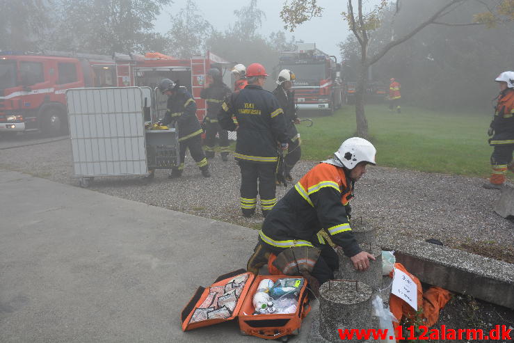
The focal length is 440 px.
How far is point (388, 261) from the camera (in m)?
3.560
